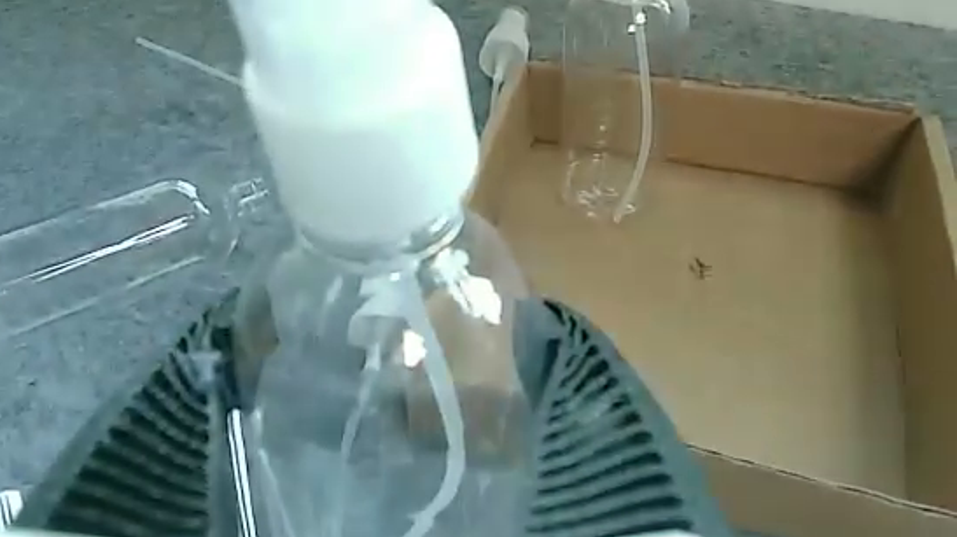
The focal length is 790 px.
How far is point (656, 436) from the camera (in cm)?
9.0
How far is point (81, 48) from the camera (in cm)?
42.3
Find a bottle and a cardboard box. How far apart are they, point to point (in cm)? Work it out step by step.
Bottle: at (628, 13), depth ≈ 25.5 cm
Cardboard box: at (775, 292), depth ≈ 27.6 cm
Gap in the image plane ≈ 10.9 cm
Depth gap = 27.6 - 25.5 = 2.1 cm
Total distance = sqrt(gap in the image plane^2 + depth gap^2) = sqrt(10.9^2 + 2.1^2) = 11.1 cm
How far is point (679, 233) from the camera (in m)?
0.299
